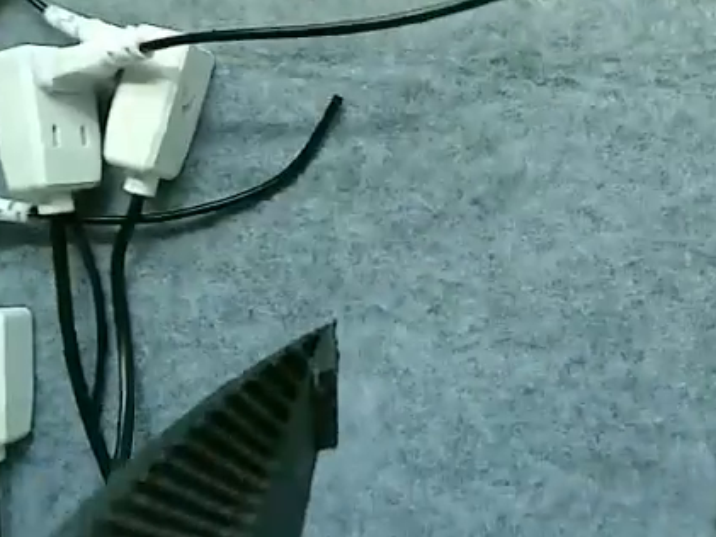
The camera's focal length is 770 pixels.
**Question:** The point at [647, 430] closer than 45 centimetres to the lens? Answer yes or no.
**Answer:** Yes

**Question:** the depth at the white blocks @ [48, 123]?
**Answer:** Approx. 25.9 centimetres

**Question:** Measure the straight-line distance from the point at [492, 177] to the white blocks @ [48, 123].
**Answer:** Approx. 15.0 centimetres

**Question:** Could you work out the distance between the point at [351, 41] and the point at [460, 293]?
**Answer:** Approx. 9.7 centimetres

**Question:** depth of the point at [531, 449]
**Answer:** Approx. 26.0 centimetres

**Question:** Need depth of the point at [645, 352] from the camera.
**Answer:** Approx. 25.2 centimetres

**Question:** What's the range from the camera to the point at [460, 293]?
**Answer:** Approx. 26.3 centimetres

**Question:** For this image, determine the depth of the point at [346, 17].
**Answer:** Approx. 27.1 centimetres

